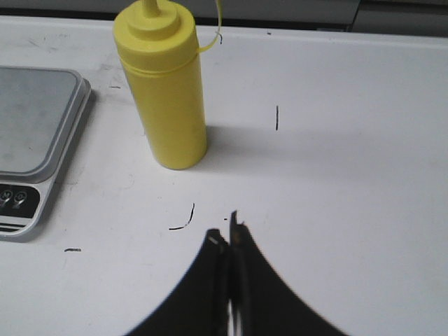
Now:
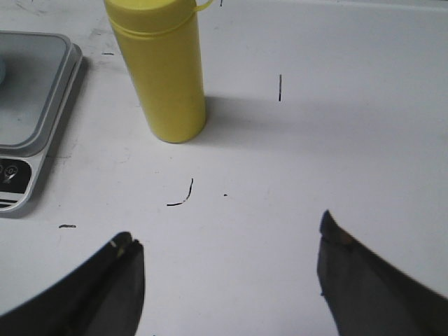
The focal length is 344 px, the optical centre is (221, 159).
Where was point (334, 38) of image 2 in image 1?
[326, 72]
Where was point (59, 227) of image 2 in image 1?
[65, 250]
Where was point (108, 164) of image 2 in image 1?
[113, 190]
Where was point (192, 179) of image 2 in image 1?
[193, 204]
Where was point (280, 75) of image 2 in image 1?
[276, 106]
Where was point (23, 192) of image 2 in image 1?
[31, 217]
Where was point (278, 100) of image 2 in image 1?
[276, 129]
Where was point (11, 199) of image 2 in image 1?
[19, 223]
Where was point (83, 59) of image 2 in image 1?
[91, 92]
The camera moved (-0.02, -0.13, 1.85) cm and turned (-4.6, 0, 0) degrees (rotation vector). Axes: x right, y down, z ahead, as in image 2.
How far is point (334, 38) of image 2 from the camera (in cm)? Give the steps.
In image 1: (326, 72)
Lens distortion: small
Without the rotation = (326, 72) rotated by (4.6, 0, 0) degrees = (329, 42)
Shift in x = 329 - 334 = -5 px, too small to triangulate
Estimated depth: about 43.4 cm
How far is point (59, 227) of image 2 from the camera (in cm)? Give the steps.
In image 1: (65, 250)
Lens distortion: small
Without the rotation = (65, 250) rotated by (4.6, 0, 0) degrees = (68, 221)
Shift in x = 68 - 59 = 9 px, too small to triangulate
Estimated depth: about 32.4 cm
